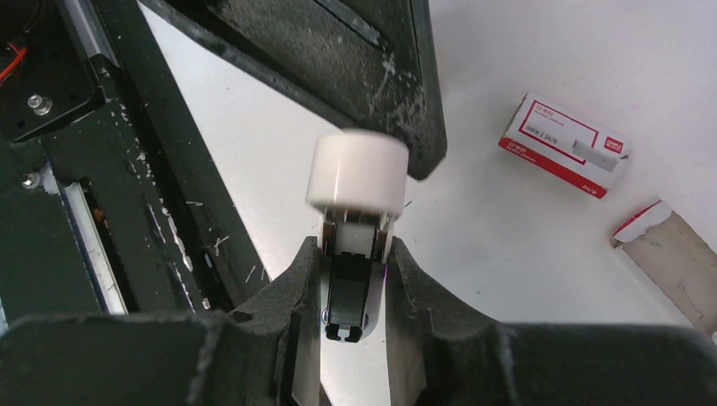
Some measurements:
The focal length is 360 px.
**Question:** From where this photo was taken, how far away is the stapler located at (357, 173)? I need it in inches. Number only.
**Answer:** 3.7

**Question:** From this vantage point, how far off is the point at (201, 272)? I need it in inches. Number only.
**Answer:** 9.2

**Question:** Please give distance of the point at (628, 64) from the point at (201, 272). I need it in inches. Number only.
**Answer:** 12.3

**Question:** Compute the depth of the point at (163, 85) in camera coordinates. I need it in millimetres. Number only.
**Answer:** 271

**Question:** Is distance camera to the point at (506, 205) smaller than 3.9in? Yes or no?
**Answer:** no

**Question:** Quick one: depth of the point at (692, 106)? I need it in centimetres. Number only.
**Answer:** 23.0

